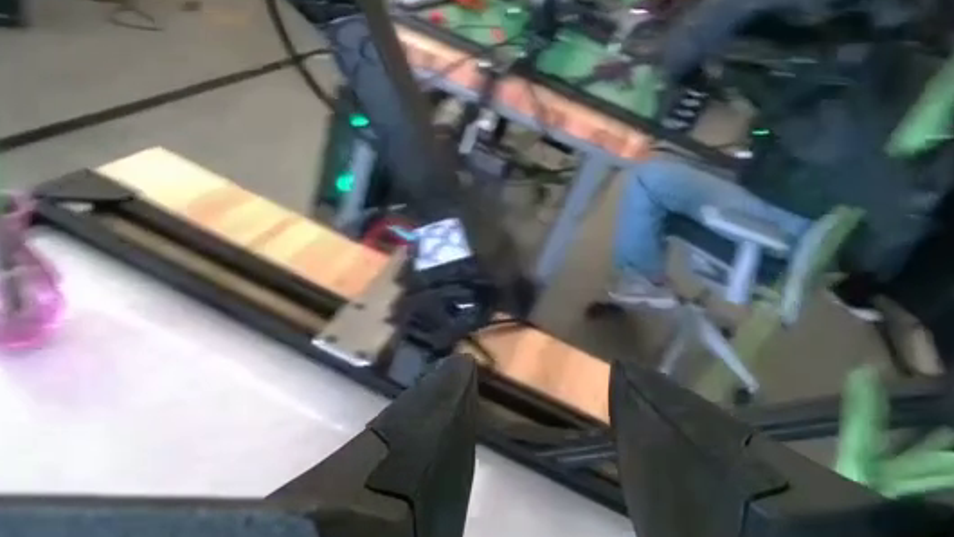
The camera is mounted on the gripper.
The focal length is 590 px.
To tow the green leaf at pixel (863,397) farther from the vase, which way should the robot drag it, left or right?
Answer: Right.
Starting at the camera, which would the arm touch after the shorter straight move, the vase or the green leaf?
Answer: The green leaf.
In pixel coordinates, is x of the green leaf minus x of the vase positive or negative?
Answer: Positive.
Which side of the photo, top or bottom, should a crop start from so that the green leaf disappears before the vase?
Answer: Bottom.
